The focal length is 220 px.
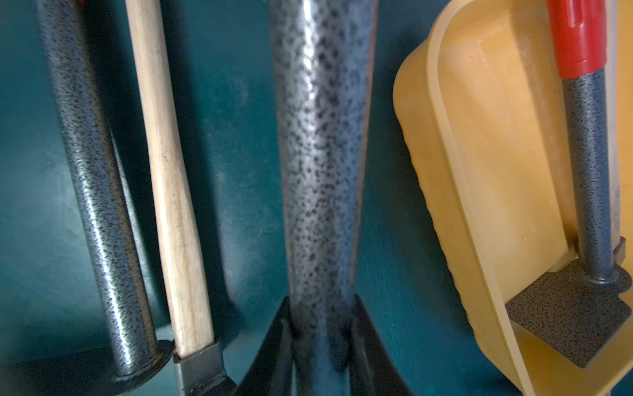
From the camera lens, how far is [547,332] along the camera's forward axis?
0.750ft

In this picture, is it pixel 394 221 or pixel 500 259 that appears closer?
pixel 394 221

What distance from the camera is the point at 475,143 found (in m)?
0.234

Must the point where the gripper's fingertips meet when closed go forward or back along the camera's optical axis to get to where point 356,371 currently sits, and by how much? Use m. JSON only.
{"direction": "back", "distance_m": 0.021}

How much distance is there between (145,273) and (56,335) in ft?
0.224

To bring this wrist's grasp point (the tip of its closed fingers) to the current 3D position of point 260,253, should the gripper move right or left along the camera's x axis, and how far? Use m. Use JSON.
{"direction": "left", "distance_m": 0.048}

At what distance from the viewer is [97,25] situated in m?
0.152

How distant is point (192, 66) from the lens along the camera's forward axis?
0.170 metres

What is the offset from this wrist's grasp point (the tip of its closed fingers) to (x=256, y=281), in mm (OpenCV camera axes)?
(-52, 22, 99)

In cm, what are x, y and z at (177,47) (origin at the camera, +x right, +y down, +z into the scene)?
(-10.3, -10.1, 16.6)

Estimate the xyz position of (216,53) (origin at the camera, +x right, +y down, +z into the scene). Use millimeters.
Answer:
(-77, -101, 174)

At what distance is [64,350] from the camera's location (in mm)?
162

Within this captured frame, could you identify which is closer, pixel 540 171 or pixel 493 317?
pixel 493 317

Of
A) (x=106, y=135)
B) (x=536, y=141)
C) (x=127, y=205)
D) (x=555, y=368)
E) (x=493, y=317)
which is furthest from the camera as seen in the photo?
(x=536, y=141)

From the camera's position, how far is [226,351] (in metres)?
0.192

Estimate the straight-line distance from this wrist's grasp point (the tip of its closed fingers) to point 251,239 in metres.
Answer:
0.111

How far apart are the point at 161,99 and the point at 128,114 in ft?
0.108

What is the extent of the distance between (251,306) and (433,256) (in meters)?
0.191

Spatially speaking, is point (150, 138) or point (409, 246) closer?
point (150, 138)

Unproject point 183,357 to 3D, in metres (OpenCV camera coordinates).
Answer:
(-0.094, 0.110, 0.158)

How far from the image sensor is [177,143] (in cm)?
15.8

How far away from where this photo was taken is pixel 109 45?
0.507 ft

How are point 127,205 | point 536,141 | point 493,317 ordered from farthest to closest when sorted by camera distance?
point 536,141 → point 493,317 → point 127,205

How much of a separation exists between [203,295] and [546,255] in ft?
1.268

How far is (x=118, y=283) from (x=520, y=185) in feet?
1.269

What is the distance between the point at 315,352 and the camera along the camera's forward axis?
77mm

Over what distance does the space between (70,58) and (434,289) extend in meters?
0.347
